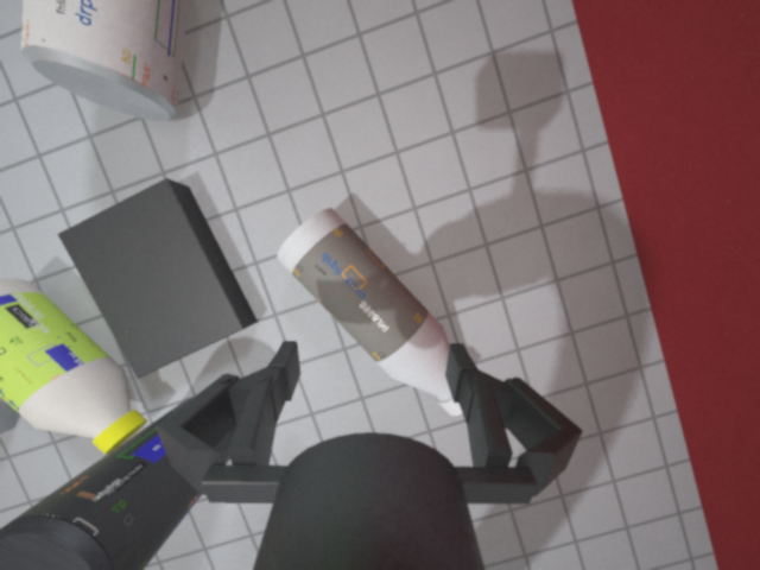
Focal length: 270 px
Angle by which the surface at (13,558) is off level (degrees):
0°
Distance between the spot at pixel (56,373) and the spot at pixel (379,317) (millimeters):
236 mm
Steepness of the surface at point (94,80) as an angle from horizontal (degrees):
90°
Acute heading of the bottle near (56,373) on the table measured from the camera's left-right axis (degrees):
46°
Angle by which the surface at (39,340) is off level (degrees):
62°
